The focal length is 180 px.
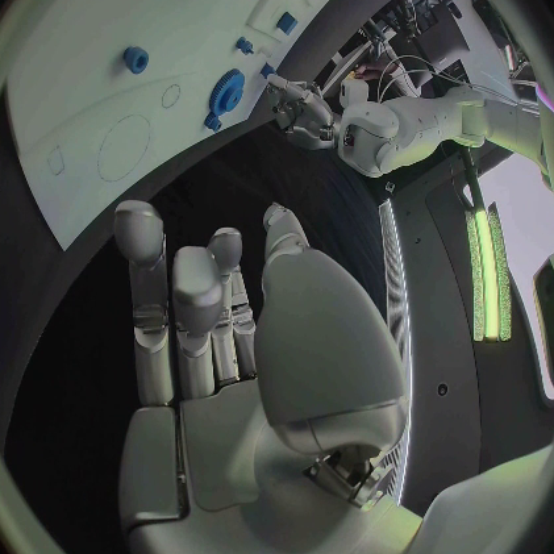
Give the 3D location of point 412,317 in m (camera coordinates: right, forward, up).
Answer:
(1.122, 1.207, -0.271)

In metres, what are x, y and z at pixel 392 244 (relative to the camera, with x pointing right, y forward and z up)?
(1.328, 1.772, 0.298)

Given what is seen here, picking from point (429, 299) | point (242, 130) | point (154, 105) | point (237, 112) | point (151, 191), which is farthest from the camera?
point (429, 299)

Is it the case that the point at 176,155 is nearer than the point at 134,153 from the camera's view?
No

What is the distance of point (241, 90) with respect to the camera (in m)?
0.196

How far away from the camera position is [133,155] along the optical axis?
5.19 inches

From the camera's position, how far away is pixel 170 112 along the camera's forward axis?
139 mm

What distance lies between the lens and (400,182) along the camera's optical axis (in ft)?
6.468

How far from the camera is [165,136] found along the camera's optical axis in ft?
0.521

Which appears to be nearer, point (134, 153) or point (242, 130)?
point (134, 153)

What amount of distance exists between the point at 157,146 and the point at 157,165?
29 mm

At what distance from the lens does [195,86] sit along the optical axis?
0.140m

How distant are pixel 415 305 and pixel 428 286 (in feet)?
0.610

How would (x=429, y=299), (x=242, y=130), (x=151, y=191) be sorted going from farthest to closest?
(x=429, y=299) > (x=242, y=130) > (x=151, y=191)

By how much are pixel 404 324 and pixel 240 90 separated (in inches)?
63.04

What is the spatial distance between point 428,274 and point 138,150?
72.96 inches

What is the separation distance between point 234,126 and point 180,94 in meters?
0.228

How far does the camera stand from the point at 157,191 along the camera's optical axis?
24.0 cm

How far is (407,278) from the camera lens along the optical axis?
142.1 centimetres

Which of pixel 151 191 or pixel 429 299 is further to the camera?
pixel 429 299

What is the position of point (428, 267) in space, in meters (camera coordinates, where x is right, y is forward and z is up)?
(1.366, 1.262, 0.063)

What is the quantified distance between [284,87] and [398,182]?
2546mm

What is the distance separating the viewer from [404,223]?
1740 mm
